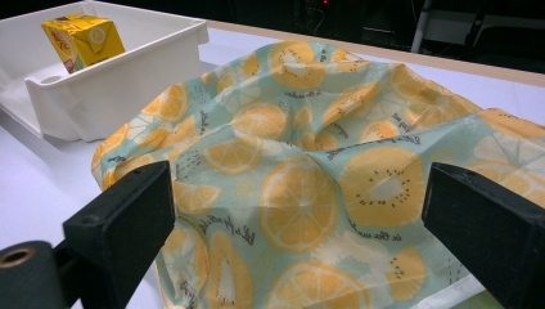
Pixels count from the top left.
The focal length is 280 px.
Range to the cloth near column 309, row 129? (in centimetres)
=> 23.0 cm
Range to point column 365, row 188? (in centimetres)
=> 14.6 cm
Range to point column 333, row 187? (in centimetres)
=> 15.4 cm
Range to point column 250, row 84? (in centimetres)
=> 24.0 cm
